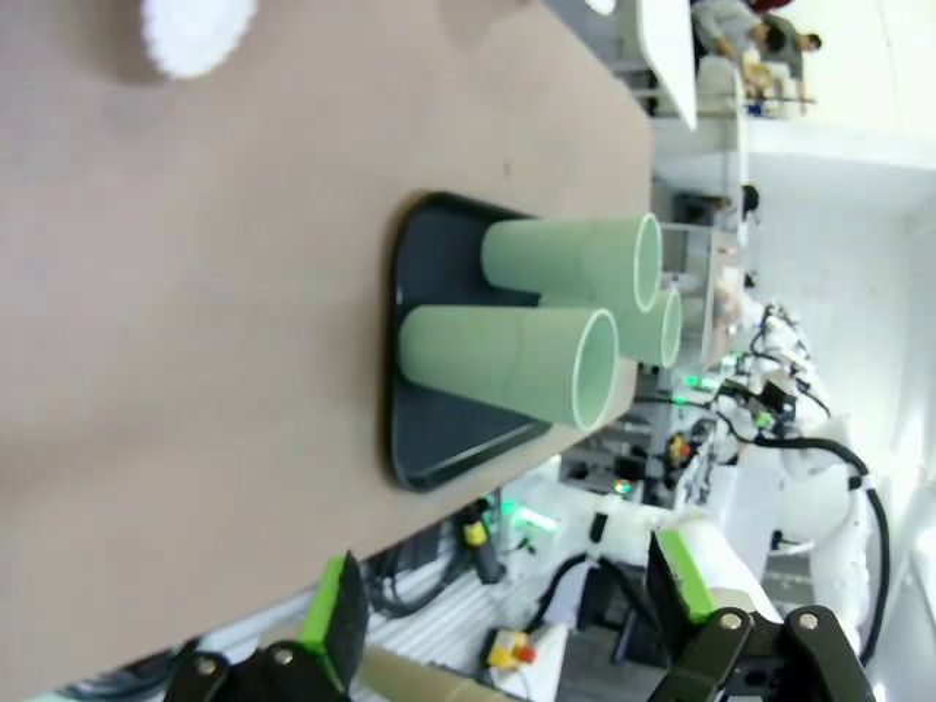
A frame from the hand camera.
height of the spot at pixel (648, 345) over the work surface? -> 142 mm
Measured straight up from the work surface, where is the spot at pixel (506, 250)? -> 29 mm
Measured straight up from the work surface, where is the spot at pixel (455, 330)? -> 57 mm
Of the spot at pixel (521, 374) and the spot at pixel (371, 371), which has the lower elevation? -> the spot at pixel (371, 371)
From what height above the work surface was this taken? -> 280 mm
